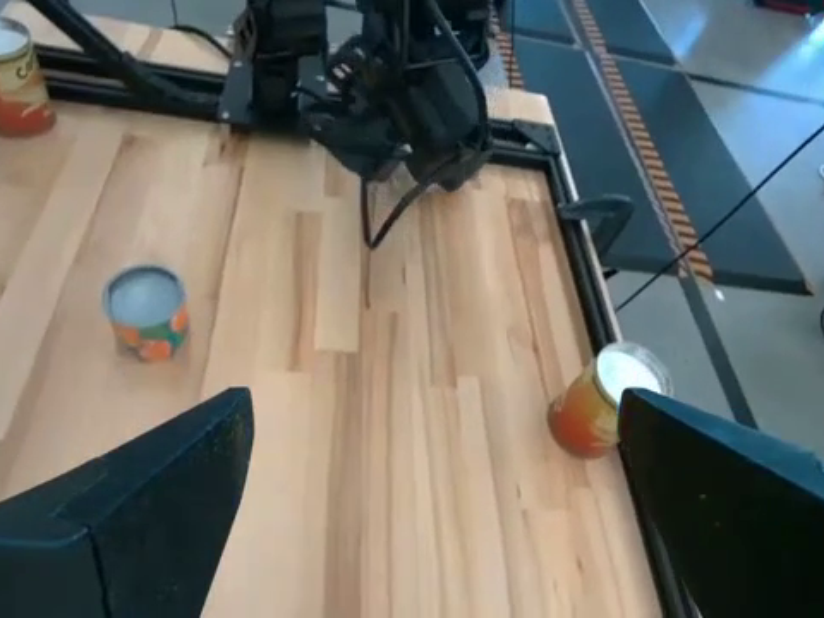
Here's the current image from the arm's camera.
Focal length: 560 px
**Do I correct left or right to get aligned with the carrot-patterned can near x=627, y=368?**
right

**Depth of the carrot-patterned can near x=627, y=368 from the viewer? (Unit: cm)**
47

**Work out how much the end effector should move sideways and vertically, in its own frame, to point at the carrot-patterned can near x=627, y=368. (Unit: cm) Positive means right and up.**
[19, -16]

